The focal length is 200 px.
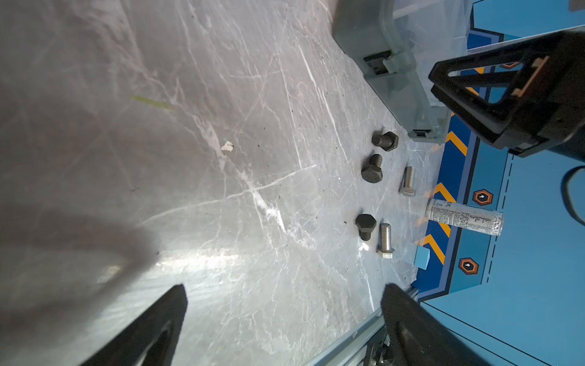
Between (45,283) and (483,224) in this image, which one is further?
(483,224)

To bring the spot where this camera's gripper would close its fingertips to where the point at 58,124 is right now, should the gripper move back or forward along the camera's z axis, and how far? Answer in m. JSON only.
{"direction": "back", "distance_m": 0.017}

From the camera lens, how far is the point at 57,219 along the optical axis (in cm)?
8.0

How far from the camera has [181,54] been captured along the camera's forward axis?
101 millimetres

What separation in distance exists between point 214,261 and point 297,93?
0.128 meters

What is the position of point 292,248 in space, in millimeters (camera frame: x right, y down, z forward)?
(7, 58, 185)

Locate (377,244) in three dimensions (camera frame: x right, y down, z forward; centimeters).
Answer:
(15.5, 10.2, 34.1)

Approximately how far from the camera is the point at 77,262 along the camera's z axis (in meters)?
0.086

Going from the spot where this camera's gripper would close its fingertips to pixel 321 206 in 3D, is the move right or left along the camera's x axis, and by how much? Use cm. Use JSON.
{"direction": "right", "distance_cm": 3.8}

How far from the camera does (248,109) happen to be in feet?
0.431

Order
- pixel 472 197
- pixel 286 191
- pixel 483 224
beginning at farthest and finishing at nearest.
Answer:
pixel 472 197
pixel 483 224
pixel 286 191

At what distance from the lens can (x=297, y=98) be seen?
0.527 feet

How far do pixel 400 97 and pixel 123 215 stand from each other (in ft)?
0.903

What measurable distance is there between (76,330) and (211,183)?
8.3 centimetres

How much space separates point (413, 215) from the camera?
481 mm

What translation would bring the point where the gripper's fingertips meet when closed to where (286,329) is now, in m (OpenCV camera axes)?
(0.003, 0.085, 0.104)

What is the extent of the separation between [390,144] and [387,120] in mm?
43

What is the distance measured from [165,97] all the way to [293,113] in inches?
3.49

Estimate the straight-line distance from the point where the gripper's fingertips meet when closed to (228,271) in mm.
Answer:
61

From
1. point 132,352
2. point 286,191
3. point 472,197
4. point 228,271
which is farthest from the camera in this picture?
point 472,197

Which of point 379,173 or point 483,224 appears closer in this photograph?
point 379,173

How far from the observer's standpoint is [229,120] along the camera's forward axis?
0.406 feet

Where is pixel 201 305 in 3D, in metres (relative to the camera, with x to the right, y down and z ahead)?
(-0.053, 0.075, 0.130)

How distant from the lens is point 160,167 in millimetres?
102

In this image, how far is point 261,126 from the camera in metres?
0.141

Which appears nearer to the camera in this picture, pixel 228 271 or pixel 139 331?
pixel 139 331

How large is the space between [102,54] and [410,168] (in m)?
0.422
